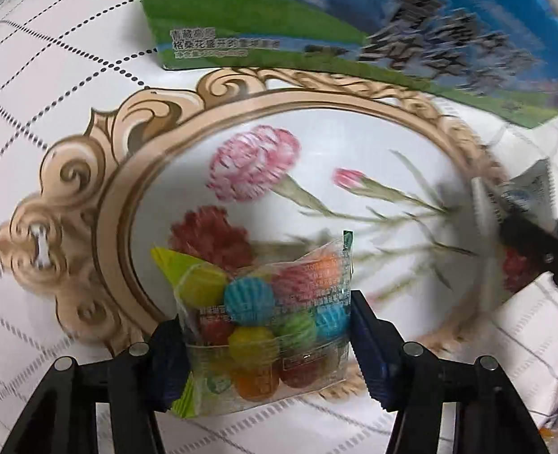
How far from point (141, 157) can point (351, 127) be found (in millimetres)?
117

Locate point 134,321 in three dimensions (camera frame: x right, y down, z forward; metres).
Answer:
(-0.080, 0.053, 0.132)

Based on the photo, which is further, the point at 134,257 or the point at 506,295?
the point at 506,295

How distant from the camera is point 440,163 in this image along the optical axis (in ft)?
0.516

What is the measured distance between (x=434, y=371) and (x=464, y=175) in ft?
0.495

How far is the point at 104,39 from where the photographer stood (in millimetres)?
117

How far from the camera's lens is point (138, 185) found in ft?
0.422

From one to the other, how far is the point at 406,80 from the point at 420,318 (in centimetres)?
15.9

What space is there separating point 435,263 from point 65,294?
227mm

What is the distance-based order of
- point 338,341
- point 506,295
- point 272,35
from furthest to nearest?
point 506,295 → point 272,35 → point 338,341

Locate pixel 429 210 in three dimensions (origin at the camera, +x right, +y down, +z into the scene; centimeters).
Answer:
(9.3, -1.0, 15.4)

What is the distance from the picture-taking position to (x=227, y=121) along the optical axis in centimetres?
13.7

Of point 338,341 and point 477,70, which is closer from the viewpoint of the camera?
point 338,341

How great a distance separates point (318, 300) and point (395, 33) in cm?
14.7

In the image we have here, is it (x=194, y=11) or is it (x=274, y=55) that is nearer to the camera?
(x=194, y=11)

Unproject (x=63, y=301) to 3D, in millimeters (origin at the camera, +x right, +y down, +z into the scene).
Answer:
(-126, 45, 122)

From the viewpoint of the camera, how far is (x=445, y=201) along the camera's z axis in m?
0.156

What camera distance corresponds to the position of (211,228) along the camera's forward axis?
136 mm

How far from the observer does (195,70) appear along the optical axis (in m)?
0.135

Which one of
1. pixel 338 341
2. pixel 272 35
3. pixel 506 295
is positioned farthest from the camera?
pixel 506 295

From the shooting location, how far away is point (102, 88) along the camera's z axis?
11.8 cm

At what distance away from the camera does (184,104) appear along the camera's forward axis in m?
0.133

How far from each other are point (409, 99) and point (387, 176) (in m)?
0.061
